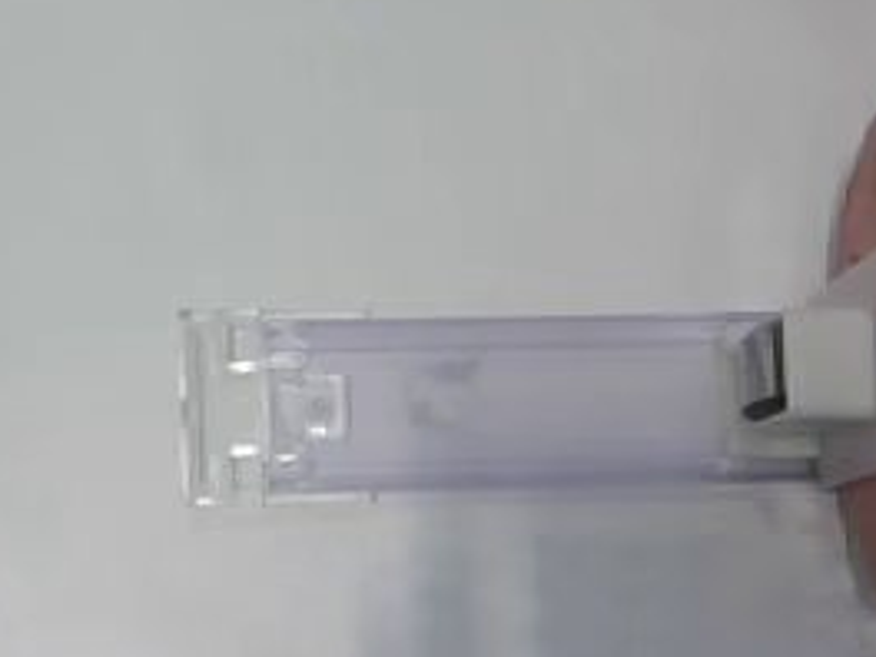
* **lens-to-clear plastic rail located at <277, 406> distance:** 317 millimeters.
